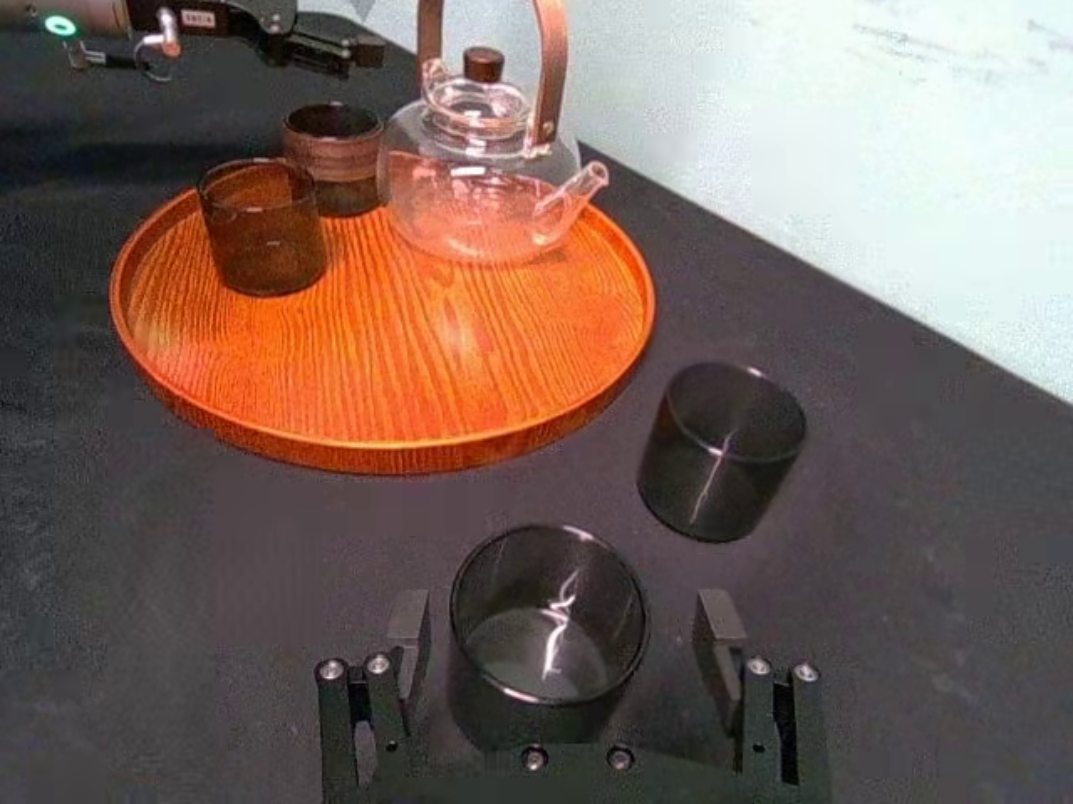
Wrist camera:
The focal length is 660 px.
depth of the plain dark cup near column 728, row 431
Measure in cm.
34.0 centimetres
Tell me how wide the plain dark cup near column 728, row 431 is. Measure in cm.
6.0 centimetres
How long is the plain dark cup near column 728, row 431 in reality, in cm?
8.6 centimetres
Distance of the round wooden tray from the lens, in cm?
37.3 centimetres
